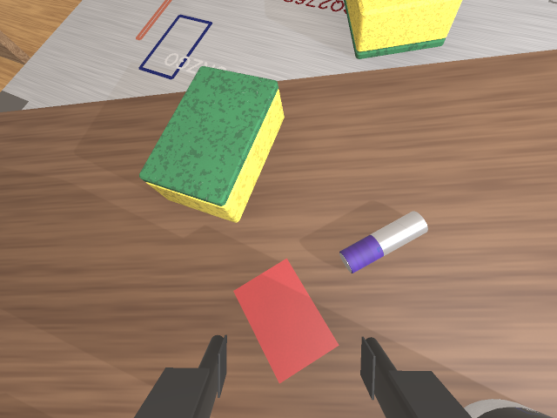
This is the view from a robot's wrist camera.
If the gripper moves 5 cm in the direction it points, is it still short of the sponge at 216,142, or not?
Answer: No
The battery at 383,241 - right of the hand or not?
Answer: Yes
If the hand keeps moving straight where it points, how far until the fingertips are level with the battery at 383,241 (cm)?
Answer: The remaining forward travel before the fingers are even with the battery at 383,241 is 2.2 cm.
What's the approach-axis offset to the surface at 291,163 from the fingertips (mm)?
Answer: To be level with the surface at 291,163, the gripper must still advance 67 mm.
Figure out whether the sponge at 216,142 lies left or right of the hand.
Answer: To center on the sponge at 216,142, the arm must translate left.
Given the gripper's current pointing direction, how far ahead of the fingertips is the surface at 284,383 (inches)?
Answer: Only counting the approach direction, the surface at 284,383 is forward of the fingertip plane by 0.5 in.
